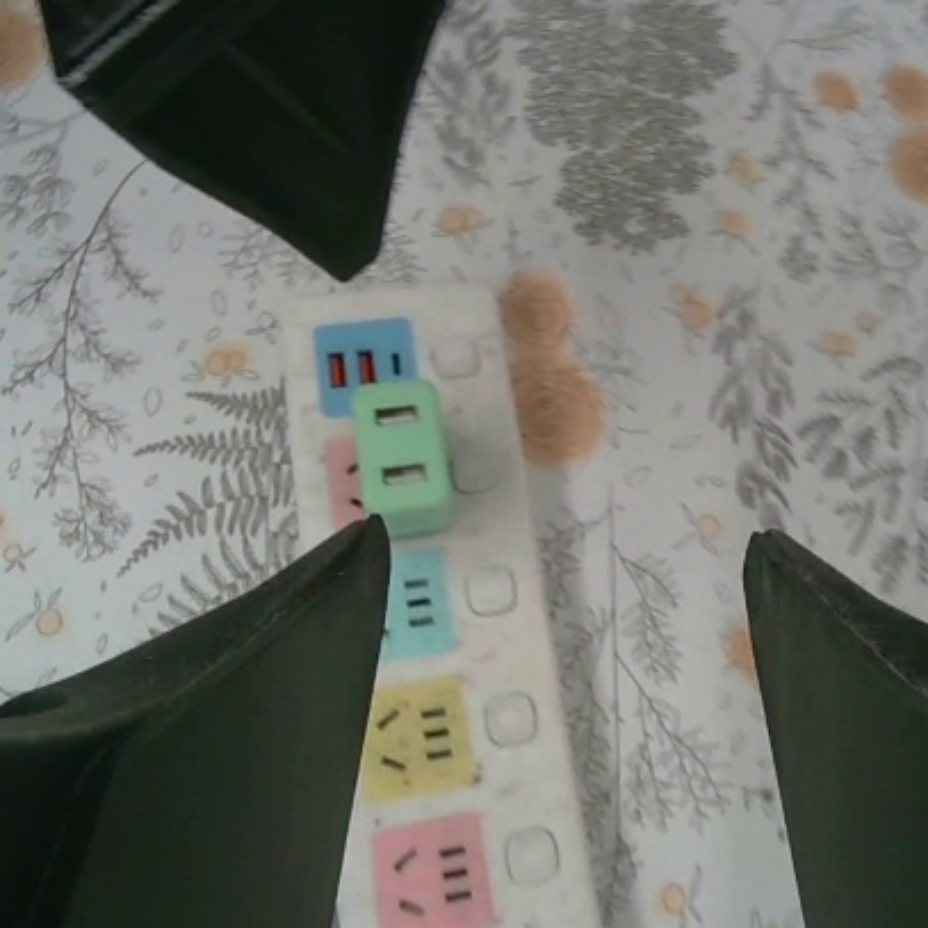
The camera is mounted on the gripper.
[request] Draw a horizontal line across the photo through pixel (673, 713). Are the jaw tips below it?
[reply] no
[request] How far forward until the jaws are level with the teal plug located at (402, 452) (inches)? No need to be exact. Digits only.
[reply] 3
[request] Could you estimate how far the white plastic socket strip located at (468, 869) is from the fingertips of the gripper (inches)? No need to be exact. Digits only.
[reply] 7
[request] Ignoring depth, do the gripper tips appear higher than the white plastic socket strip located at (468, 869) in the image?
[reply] yes
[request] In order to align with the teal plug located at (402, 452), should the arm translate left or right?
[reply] left
